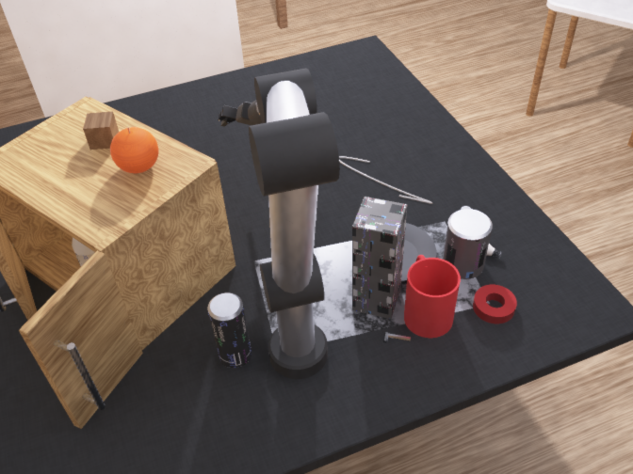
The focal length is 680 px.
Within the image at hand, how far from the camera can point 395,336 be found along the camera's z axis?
1130 millimetres

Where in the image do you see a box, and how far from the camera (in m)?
(378,256), 1.059 m

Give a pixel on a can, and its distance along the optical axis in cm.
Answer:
[467,242], 114.4 cm

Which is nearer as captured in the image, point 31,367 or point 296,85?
point 296,85

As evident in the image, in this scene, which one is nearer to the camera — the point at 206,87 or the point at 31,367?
the point at 31,367

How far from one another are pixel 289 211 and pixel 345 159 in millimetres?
730

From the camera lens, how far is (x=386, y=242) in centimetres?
103.1

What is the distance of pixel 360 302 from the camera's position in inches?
45.44

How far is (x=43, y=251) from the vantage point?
4.216 feet

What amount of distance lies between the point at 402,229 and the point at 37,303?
2.172ft

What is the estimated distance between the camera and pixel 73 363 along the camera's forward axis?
966 mm

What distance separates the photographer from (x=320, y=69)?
1.714m

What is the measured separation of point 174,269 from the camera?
3.654ft

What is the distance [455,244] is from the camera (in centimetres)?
116.3

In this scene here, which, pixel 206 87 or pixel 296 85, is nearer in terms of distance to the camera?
pixel 296 85

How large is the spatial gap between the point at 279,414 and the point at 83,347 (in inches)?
12.07

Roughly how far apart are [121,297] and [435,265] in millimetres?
500

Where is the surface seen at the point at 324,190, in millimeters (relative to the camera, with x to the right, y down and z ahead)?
(16, -95, 1396)

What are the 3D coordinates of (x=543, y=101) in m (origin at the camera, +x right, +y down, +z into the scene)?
(0.888, -0.532, 2.669)
